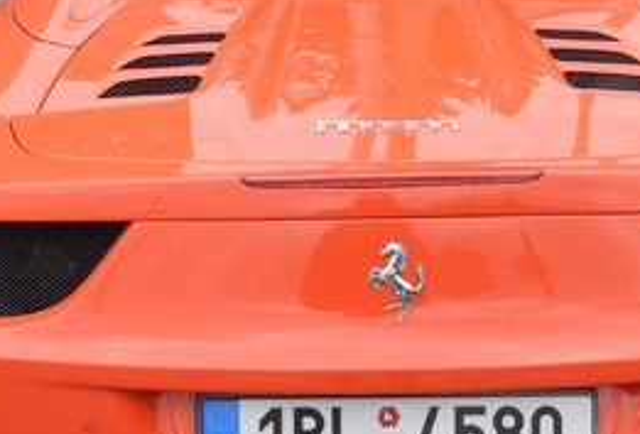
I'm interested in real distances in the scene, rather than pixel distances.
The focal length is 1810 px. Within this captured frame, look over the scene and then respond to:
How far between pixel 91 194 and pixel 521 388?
2.13 feet

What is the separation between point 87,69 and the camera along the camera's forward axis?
302 cm

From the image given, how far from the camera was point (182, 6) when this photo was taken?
3.32m

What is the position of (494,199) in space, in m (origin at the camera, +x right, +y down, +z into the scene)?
(0.24, -0.02, 2.49)

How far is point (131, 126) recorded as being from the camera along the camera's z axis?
2720 millimetres

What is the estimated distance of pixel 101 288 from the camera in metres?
2.53

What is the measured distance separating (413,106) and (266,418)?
0.54m

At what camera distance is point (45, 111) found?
2822 millimetres

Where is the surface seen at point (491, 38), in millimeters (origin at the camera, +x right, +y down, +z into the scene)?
(289, -302, 3044)

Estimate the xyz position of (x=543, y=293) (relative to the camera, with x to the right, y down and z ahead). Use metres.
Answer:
(0.31, 0.10, 2.49)

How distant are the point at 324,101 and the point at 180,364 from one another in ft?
1.66

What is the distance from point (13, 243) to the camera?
258cm

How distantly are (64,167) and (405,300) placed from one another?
20.6 inches

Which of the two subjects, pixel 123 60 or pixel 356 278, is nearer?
pixel 356 278

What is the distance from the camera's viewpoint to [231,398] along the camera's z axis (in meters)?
2.48

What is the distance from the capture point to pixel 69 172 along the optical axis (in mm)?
2566

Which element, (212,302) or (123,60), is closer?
(212,302)

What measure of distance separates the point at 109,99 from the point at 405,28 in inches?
21.7

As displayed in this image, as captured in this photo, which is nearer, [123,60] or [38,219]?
[38,219]

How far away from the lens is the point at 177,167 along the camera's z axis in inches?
101

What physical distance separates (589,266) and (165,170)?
0.61 meters
